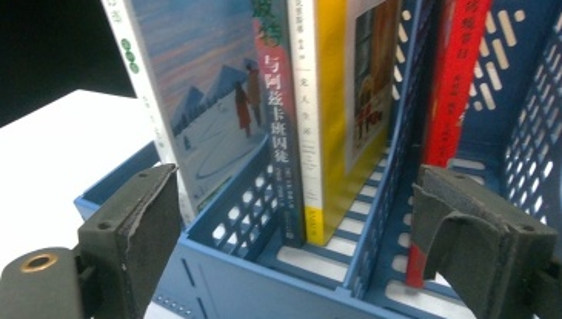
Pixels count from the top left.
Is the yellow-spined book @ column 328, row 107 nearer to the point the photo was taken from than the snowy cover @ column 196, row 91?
Yes
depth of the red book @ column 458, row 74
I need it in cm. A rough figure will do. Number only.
14
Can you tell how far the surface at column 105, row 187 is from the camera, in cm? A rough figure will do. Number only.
21
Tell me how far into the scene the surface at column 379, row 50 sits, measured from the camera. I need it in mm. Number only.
262
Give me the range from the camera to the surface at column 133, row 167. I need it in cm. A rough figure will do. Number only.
23
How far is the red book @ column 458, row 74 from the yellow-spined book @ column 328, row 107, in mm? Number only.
77
